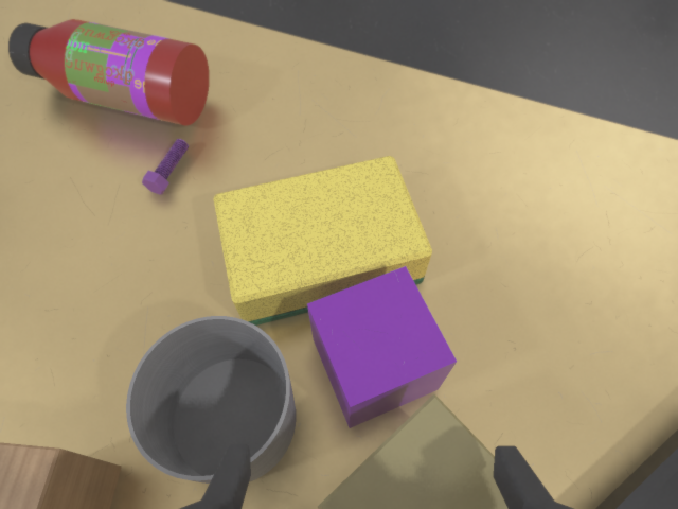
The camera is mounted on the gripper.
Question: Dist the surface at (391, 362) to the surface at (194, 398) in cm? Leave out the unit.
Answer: 9.3

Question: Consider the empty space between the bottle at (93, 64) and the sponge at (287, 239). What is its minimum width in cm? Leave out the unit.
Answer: 6.8

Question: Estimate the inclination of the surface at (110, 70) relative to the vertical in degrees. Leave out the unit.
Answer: 44

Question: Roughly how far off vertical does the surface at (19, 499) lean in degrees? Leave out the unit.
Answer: 90

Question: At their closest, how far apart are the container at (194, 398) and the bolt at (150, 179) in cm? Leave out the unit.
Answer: 10.2

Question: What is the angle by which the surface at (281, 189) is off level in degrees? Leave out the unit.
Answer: 0

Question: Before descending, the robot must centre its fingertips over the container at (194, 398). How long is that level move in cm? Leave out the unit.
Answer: 6.2

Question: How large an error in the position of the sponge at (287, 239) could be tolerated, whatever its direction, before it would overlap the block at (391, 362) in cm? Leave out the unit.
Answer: 0.8

